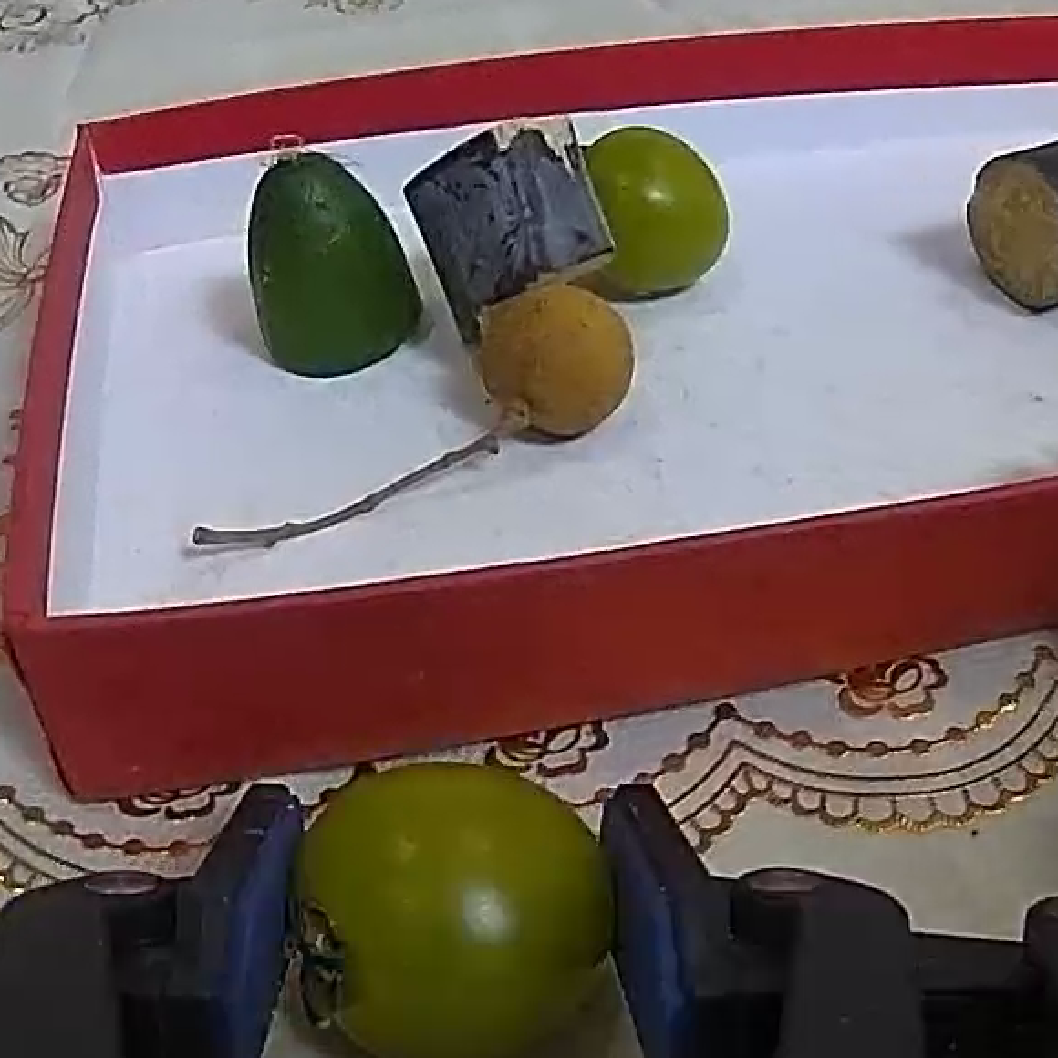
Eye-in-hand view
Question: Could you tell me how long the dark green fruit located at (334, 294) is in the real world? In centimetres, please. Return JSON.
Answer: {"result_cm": 4.5}

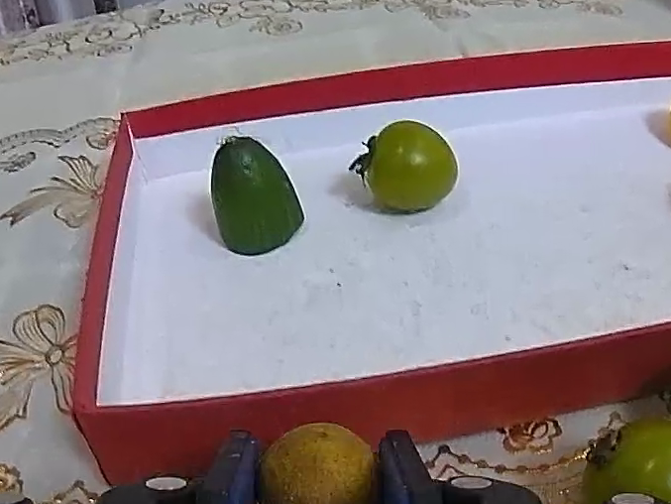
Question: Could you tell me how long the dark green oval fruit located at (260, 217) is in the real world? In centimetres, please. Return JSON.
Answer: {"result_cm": 4.4}

